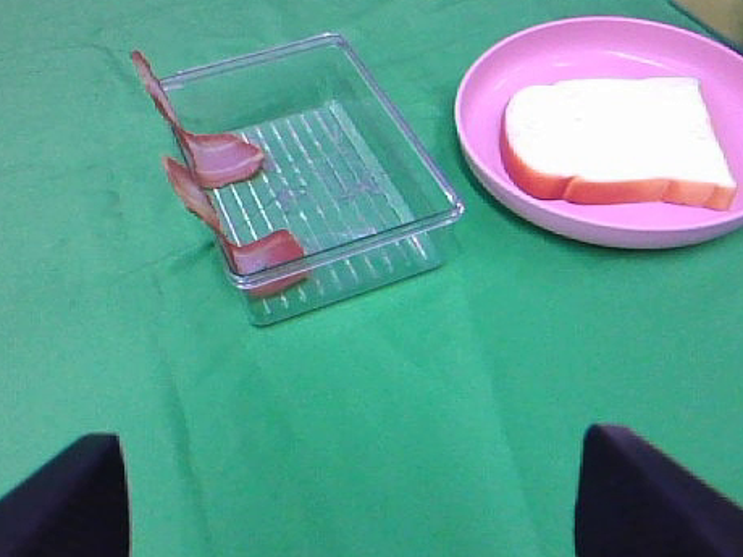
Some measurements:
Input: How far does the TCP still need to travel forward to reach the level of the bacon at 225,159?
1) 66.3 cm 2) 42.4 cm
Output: 2
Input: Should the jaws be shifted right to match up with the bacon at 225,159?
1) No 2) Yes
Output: 1
